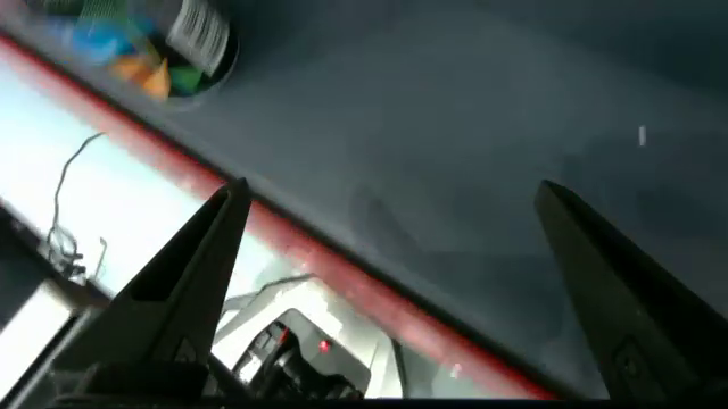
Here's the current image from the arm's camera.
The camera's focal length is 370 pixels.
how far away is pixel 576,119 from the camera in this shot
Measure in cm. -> about 16.3 cm
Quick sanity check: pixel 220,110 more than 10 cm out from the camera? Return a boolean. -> true
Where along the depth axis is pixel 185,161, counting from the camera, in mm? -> about 210 mm
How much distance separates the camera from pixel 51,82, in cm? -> about 24.8 cm
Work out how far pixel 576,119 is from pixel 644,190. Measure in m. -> about 0.040 m
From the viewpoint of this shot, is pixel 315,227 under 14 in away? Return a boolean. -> true
